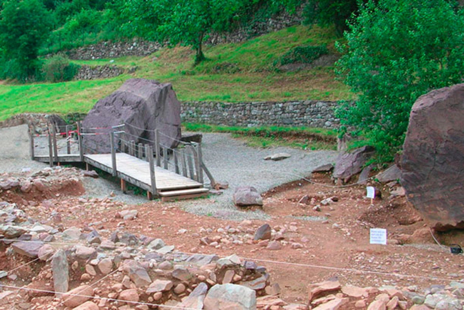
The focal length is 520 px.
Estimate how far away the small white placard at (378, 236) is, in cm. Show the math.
Opposite edges: (369, 236), (387, 236)
Real span ≈ 26.0 cm
Apparent span = 387 − 369 = 18 px
Depth = focal length × real span ÷ apparent span = 520 × 26.0 ÷ 18 = 751.1 cm
